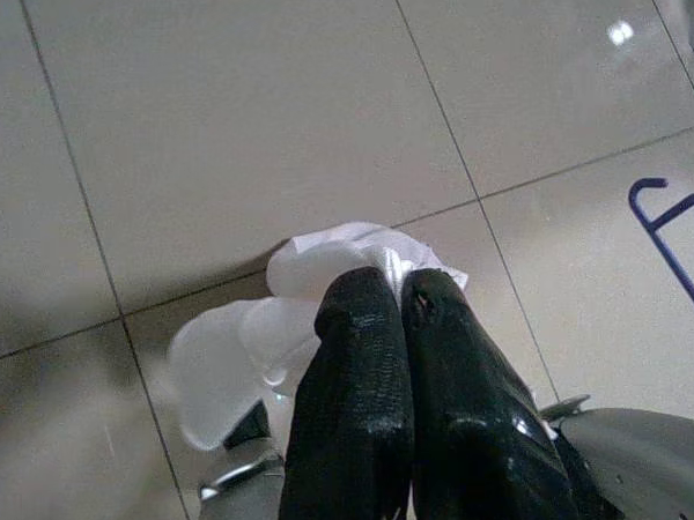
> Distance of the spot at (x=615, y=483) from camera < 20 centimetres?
no
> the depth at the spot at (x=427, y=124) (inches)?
approximately 32.5 inches
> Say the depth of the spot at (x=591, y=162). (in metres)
approximately 0.884 metres
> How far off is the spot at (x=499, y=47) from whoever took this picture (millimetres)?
approximately 875 millimetres
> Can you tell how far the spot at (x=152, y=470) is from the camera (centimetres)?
approximately 61.7 centimetres
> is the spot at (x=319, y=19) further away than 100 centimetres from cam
no
